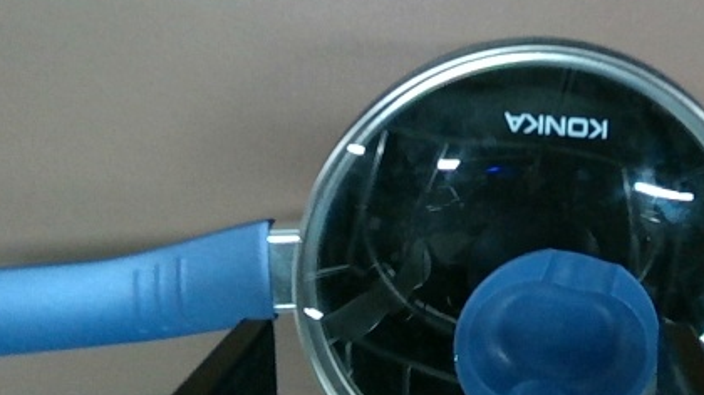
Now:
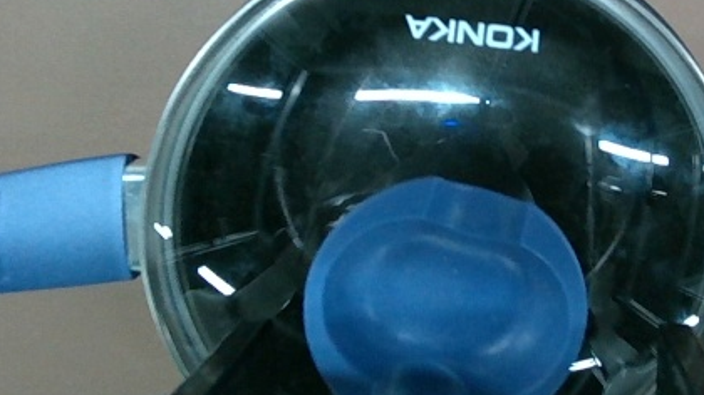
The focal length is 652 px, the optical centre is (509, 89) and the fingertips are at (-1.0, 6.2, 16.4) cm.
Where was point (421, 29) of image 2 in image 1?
[517, 124]
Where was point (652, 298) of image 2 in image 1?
[678, 311]
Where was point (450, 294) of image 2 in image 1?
[560, 333]
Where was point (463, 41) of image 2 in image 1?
[550, 132]
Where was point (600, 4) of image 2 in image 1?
[653, 96]
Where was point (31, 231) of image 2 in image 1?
[205, 287]
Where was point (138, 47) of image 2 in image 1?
[242, 116]
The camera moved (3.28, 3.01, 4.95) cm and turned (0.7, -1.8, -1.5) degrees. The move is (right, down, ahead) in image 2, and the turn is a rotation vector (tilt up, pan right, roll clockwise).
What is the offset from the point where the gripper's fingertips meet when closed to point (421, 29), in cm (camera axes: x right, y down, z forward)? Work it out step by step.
Match in image 1: (517, 124)
Lens distortion: small
With the camera's turn undone = (517, 124) rotated by (-0.7, 1.8, 1.5) degrees = (536, 132)
Shift in x = 536 − 421 = 115 px
Pixels from centre = 536 − 509 = 27 px
Depth = (focal length × move right − pixels from centre × move ahead) / shift = (652 × 3.28 − 27 × 4.95) / 115 = (2138.56 − 133.65) / 115 = 2004.91 / 115 = 17.4 cm
Right of the camera = (x − centre x) × depth / focal length = (421 − 509) × 17.4 / 652 = -2.3 cm
Down from the camera = (y − centre y) × depth / focal length = (29 − 89) × 17.4 / 652 = -1.6 cm
Offset = (right, down, depth) − fingertips = (-2.3, -1.6, 17.4) − (-1.0, 6.2, 16.4) = (-1.3, -7.8, 1.0) cm
Would the fingertips close on that exact spot? no
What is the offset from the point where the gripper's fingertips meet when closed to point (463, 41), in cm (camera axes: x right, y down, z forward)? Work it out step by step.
Match in image 1: (550, 132)
Lens distortion: small
With the camera's turn undone = (550, 132) rotated by (-0.7, 1.8, 1.5) degrees = (569, 141)
Shift in x = 569 − 463 = 106 px
Pixels from centre = 569 − 509 = 60 px
Depth = (focal length × move right − pixels from centre × move ahead) / shift = (652 × 3.28 − 60 × 4.95) / 106 = (2138.56 − 297) / 106 = 1841.56 / 106 = 17.4 cm
Right of the camera = (x − centre x) × depth / focal length = (463 − 509) × 17.4 / 652 = -1.2 cm
Down from the camera = (y − centre y) × depth / focal length = (41 − 89) × 17.4 / 652 = -1.3 cm
Offset = (right, down, depth) − fingertips = (-1.2, -1.3, 17.4) − (-1.0, 6.2, 16.4) = (-0.2, -7.5, 1.0) cm
Would the fingertips close on that exact spot? no
